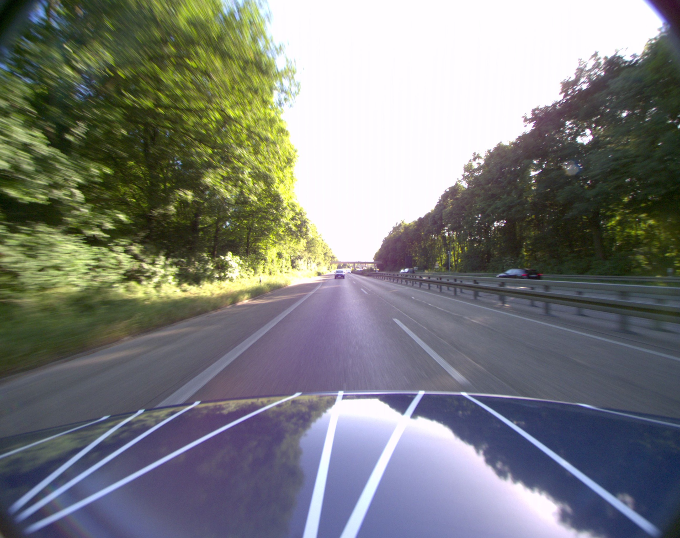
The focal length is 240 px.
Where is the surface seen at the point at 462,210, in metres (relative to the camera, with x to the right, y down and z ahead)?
(21.34, -10.79, 41.94)

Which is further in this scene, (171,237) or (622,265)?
(622,265)

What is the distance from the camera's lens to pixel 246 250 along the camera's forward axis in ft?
105

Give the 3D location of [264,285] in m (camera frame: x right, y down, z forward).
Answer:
(-5.92, 1.08, 18.36)

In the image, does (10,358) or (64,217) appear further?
(64,217)

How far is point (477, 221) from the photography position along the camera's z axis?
35.9 meters

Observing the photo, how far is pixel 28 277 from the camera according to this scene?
6.74 m

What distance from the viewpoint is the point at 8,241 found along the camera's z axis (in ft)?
22.4

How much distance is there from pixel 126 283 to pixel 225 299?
425cm

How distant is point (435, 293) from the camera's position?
15.8 m

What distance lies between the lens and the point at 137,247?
12.0 meters

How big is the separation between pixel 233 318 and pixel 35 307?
5081 millimetres

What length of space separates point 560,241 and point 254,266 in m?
33.8

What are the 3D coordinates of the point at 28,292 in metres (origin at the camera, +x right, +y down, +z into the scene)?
(-8.88, 0.59, 6.79)

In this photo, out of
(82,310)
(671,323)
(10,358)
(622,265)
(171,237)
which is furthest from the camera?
(622,265)

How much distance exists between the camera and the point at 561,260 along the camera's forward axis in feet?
90.8

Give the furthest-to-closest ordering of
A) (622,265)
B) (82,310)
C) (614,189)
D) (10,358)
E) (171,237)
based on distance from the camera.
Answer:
(622,265), (614,189), (171,237), (82,310), (10,358)

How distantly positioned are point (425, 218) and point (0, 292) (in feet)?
235

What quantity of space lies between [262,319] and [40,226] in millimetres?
8304

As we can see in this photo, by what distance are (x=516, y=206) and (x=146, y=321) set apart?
31878mm

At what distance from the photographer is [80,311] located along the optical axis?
7.69 metres

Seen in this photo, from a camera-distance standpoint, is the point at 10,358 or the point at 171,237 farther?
the point at 171,237

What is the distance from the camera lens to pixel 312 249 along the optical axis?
6690 cm
